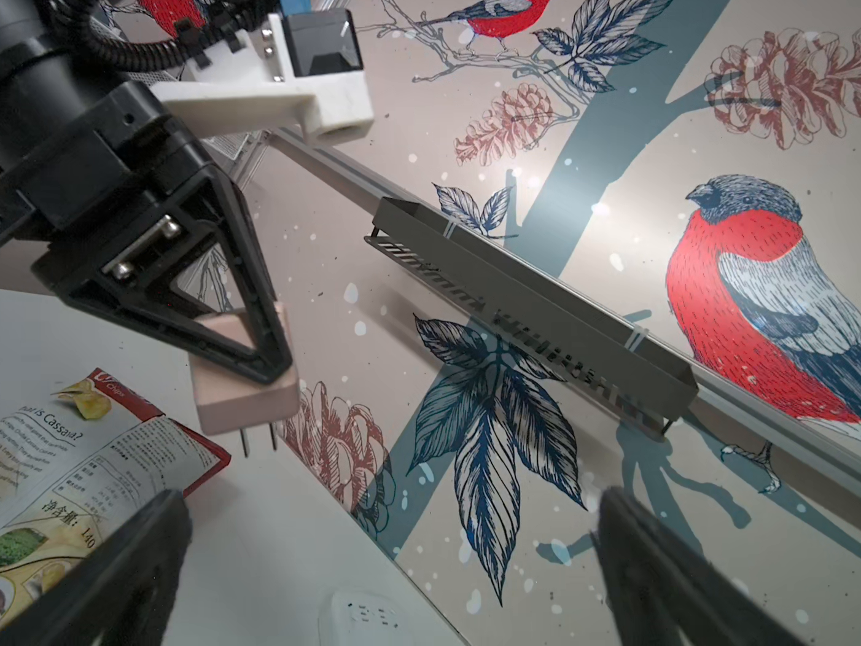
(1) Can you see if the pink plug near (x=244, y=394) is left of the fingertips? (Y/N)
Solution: Y.
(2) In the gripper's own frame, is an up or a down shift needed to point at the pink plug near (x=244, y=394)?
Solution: Down.
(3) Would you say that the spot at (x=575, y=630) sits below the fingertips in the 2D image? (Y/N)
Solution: Y.
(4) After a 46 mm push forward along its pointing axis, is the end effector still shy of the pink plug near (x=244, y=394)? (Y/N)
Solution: Y.
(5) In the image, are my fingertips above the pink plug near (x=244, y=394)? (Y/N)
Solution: N.
